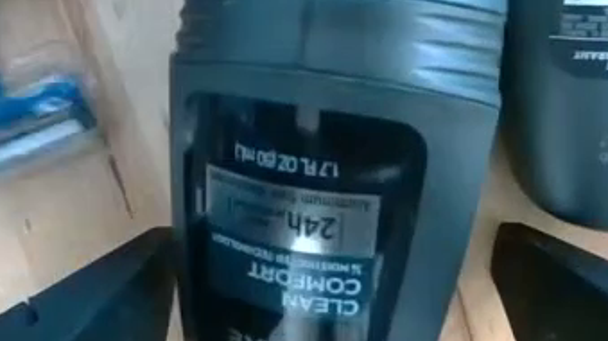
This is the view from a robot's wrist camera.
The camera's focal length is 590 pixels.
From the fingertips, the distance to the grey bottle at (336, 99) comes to 2.0 in.
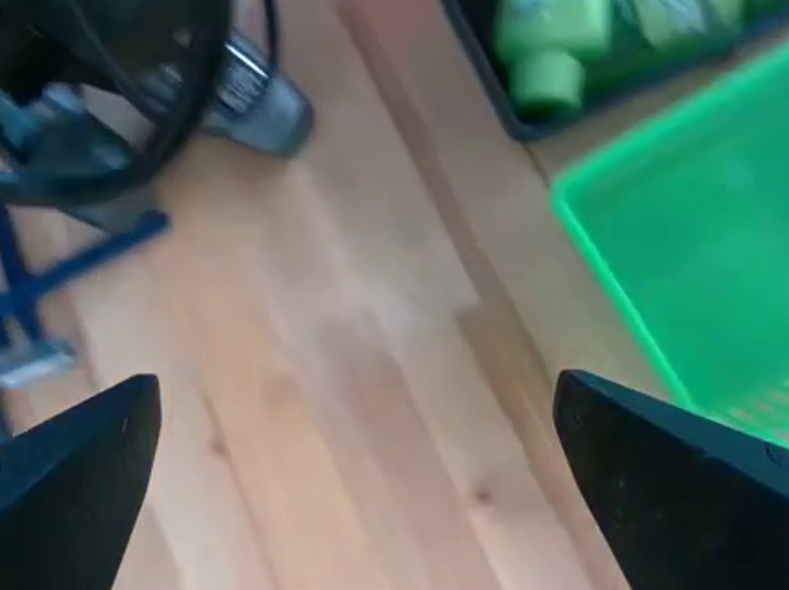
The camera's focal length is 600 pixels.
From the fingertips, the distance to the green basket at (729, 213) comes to 7.9 in.
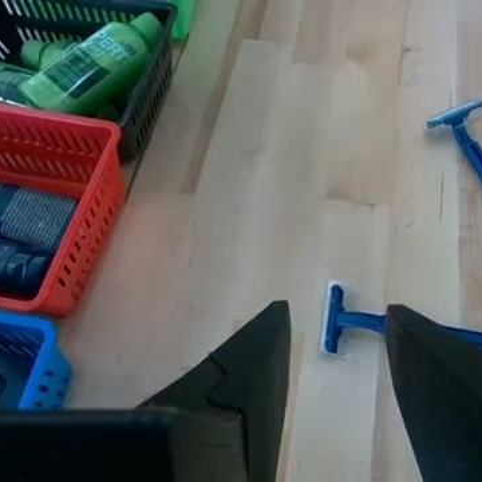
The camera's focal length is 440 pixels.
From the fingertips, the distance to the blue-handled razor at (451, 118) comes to 9.9 in.
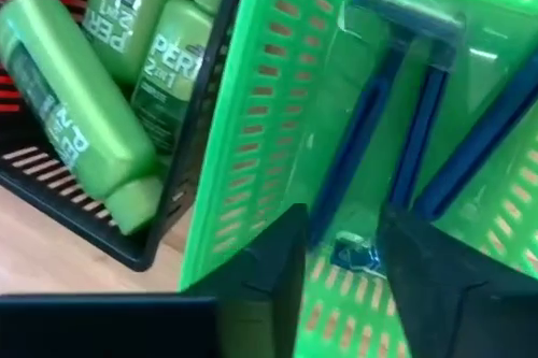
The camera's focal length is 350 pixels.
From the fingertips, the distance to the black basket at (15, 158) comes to 6.2 in.
